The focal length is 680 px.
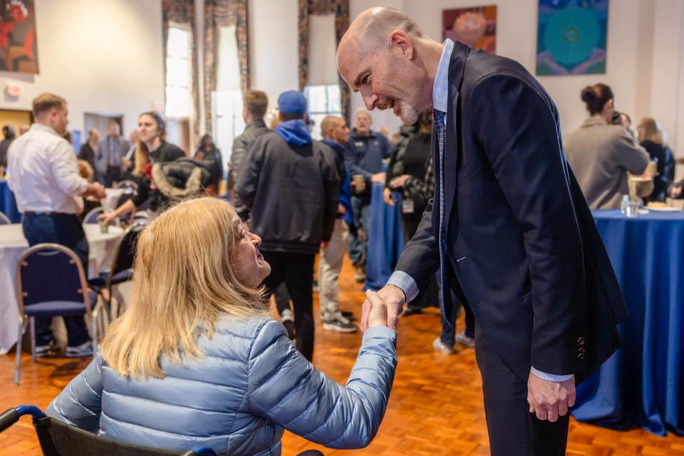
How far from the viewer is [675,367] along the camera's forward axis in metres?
3.02

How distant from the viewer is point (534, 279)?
128 centimetres

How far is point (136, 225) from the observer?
472 centimetres

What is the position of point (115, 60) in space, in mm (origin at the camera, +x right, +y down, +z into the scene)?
(-4753, -3525, 14219)

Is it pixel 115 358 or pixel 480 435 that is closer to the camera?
pixel 115 358

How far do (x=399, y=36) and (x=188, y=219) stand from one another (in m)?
0.57

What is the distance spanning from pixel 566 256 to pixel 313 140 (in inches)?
107

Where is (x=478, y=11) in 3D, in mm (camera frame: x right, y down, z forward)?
(2520, -3994, 12500)

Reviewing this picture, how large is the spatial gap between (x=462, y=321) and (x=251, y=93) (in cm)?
228

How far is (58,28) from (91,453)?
13421 mm

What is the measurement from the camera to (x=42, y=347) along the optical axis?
447 centimetres

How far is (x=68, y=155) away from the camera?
4180 millimetres

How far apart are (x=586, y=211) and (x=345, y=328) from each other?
11.9 ft

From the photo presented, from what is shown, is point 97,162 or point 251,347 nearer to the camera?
point 251,347

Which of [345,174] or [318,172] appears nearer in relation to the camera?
[318,172]

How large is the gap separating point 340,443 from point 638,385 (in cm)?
235

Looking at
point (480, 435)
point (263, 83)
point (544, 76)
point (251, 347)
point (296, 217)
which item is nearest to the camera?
point (251, 347)

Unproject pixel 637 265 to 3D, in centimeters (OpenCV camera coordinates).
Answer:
(132, 17, 302)

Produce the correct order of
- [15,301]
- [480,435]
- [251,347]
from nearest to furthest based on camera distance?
[251,347] < [480,435] < [15,301]

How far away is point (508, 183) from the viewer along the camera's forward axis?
49.3 inches

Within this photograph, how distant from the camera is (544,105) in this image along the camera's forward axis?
1250 mm

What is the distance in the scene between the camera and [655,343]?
306 cm

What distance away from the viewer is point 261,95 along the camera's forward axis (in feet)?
15.5
